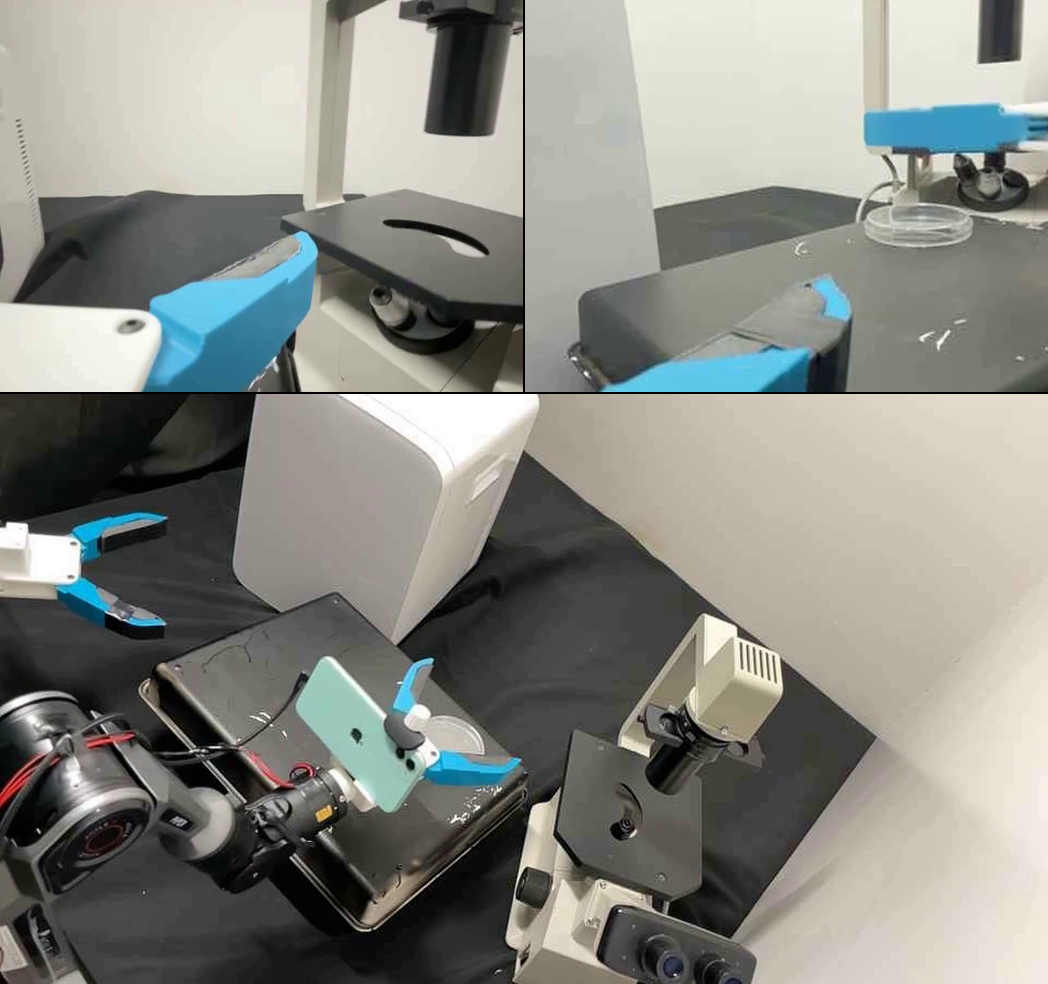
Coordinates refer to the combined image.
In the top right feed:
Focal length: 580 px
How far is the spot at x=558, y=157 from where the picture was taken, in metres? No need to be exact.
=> 0.37 metres
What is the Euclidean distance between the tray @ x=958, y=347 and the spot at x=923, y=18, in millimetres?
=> 896 millimetres
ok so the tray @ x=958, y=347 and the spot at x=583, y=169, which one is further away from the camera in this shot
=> the spot at x=583, y=169
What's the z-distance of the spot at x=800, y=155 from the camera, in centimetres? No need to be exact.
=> 130 centimetres
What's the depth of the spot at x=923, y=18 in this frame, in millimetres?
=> 1057 millimetres
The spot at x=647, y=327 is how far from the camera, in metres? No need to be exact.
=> 0.30 metres
